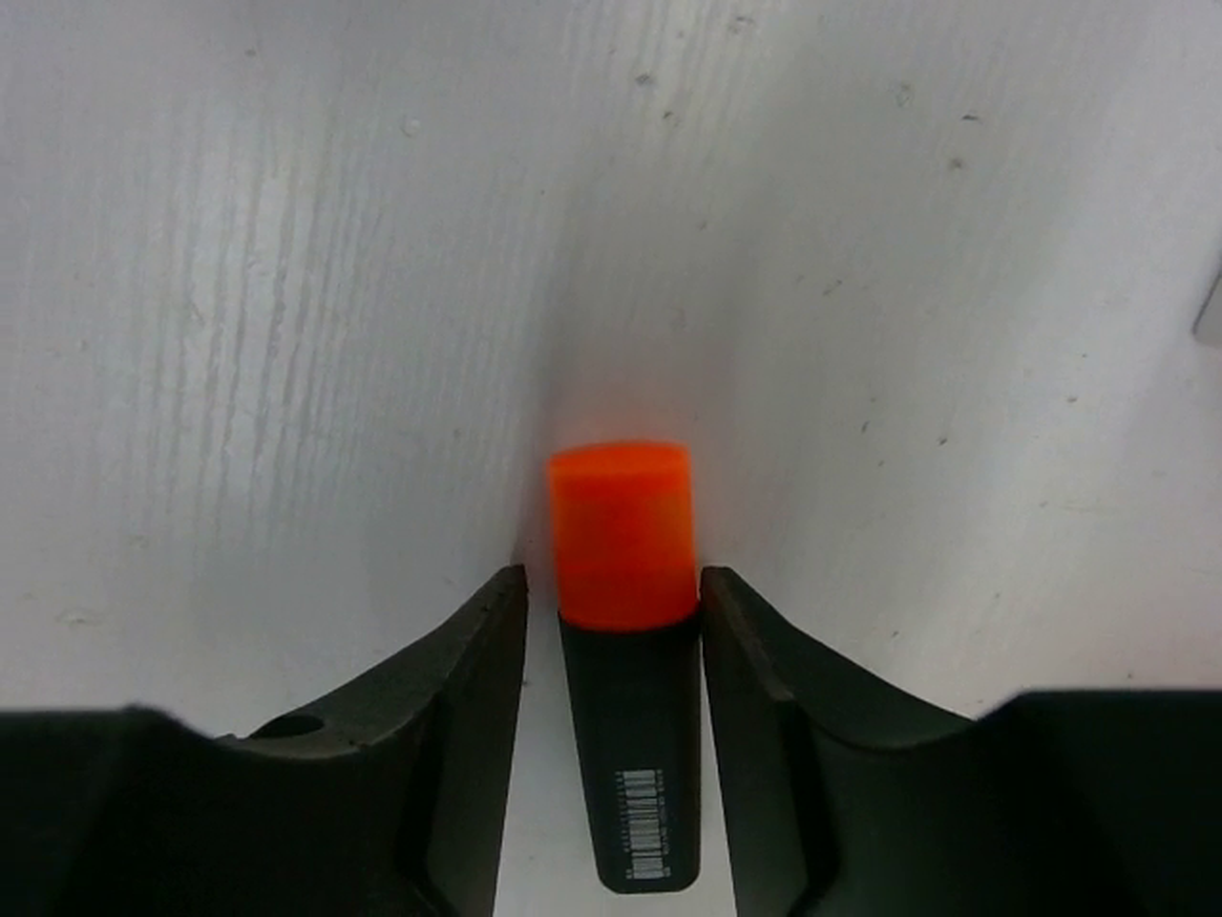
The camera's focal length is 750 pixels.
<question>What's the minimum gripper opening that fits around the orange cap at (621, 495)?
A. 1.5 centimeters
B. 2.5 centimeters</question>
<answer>B</answer>
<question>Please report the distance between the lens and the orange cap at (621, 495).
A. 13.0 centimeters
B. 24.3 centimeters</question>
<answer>A</answer>
